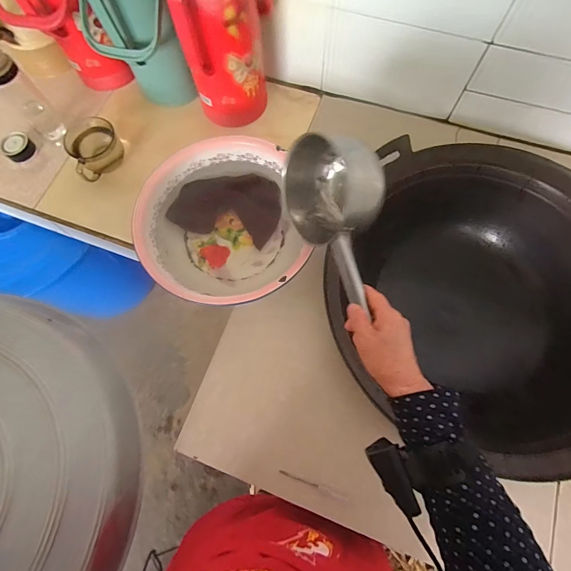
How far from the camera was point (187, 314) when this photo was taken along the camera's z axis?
4.431ft

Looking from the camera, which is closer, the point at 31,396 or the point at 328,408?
the point at 31,396

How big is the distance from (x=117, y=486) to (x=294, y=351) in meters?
0.333

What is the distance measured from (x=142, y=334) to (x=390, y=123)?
3.696ft

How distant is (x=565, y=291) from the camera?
2.357 feet

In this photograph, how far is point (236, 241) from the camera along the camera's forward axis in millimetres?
668

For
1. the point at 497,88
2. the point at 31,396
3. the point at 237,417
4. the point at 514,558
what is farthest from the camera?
the point at 497,88

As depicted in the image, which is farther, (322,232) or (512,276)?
(512,276)

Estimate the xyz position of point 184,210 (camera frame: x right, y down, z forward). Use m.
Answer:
(-0.204, -0.152, 0.686)

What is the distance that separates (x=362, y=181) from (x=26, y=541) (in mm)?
583

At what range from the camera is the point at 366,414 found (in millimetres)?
602

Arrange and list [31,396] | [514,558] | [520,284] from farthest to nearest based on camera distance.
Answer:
1. [520,284]
2. [31,396]
3. [514,558]

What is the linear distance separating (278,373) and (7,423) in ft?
1.290

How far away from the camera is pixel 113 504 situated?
464 mm

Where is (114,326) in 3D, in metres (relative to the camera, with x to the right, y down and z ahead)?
(-0.664, 0.156, 1.336)

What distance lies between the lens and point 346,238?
1.545ft

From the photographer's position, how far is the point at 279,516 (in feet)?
1.969

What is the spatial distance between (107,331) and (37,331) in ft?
2.913

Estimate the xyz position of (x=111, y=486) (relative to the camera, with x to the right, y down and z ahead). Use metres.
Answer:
(-0.229, 0.263, 0.466)

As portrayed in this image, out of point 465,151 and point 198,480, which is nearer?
point 465,151

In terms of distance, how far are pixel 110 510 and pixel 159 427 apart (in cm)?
87.8

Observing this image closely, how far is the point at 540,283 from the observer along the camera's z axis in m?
0.755

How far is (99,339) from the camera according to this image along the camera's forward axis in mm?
1312
